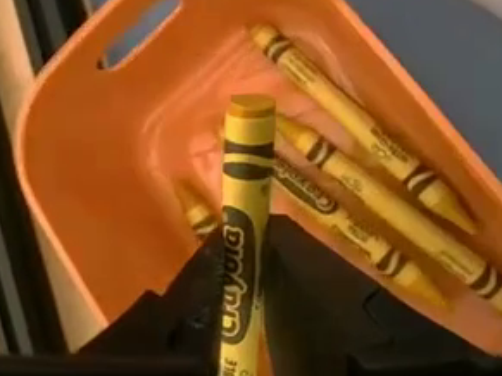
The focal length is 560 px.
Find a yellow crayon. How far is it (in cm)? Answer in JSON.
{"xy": [416, 176], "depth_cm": 16.8}
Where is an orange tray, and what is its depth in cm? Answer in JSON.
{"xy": [121, 119], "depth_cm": 19.7}
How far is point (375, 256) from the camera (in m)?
0.17
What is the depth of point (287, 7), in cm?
17.7
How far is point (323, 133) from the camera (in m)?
0.18
